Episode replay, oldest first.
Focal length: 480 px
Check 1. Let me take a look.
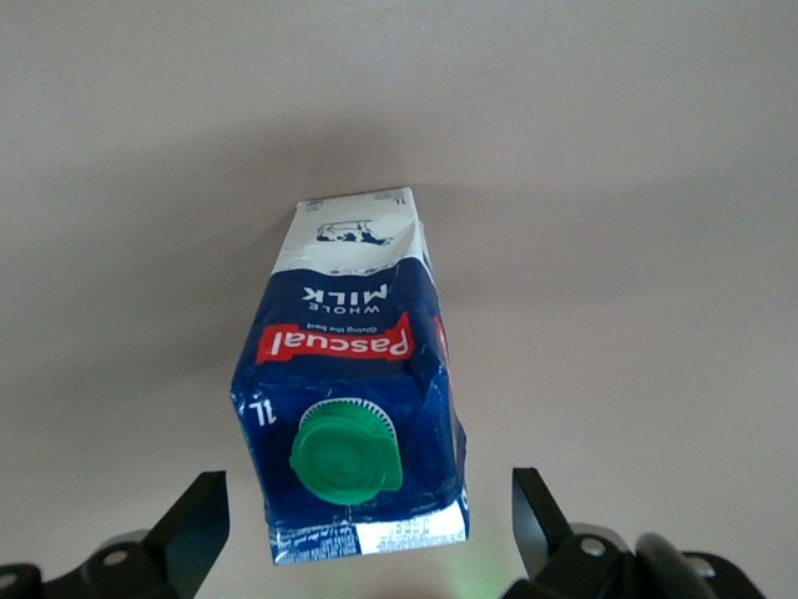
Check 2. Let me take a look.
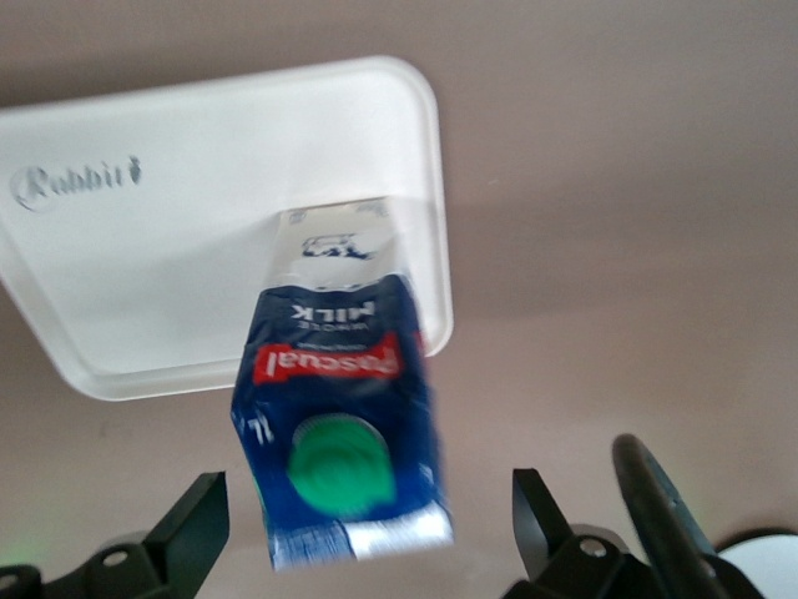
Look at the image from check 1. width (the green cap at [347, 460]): 1.3 inches
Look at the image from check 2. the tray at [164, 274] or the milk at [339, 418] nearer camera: the milk
